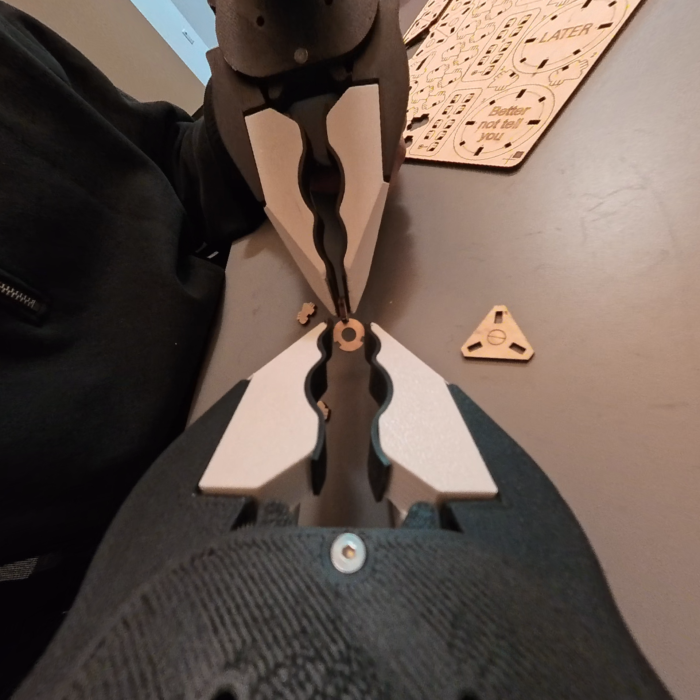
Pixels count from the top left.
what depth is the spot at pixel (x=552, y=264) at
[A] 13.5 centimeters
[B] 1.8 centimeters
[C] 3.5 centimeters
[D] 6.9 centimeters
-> [A] 13.5 centimeters
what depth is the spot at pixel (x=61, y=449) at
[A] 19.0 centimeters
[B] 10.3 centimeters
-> [A] 19.0 centimeters
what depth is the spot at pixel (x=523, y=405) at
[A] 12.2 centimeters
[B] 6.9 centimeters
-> [A] 12.2 centimeters
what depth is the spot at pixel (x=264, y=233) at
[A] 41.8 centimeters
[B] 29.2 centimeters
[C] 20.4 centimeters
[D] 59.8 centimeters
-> [B] 29.2 centimeters
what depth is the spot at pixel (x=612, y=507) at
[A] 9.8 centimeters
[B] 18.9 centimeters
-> [A] 9.8 centimeters
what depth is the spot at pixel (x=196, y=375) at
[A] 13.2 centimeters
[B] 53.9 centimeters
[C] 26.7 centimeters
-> [C] 26.7 centimeters
